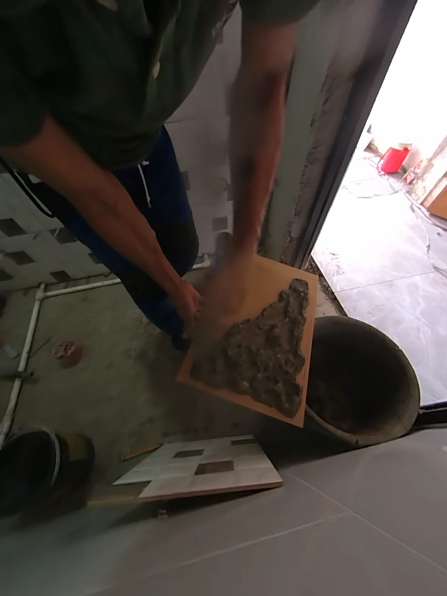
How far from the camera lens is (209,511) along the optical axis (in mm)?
363

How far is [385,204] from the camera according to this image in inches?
59.56

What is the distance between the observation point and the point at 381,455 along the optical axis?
1.522ft

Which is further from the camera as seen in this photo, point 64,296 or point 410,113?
point 410,113

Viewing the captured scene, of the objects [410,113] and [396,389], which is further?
[410,113]

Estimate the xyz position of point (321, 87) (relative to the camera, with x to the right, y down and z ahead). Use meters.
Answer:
(0.254, -0.545, 0.563)

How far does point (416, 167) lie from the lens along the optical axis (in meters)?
1.54

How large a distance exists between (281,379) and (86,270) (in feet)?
3.56

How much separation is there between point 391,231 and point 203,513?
5.423 feet

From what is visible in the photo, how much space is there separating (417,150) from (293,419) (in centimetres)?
210.9

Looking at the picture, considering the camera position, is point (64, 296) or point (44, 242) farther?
point (64, 296)

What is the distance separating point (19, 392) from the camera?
867 mm

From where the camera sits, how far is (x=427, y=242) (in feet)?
3.89

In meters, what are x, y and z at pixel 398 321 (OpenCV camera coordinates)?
(0.740, 0.101, 0.920)

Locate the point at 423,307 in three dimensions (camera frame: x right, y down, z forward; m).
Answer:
(0.931, 0.043, 1.011)

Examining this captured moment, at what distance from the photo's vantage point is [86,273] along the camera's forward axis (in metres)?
1.13

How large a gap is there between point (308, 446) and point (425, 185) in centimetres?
163.4

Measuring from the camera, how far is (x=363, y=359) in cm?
66.4

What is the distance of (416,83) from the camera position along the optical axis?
4.225 feet

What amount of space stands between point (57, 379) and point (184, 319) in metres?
0.73

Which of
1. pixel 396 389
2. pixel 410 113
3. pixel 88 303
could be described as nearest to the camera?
pixel 396 389

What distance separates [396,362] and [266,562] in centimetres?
52.8

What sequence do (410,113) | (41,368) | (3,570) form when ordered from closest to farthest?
(3,570)
(41,368)
(410,113)
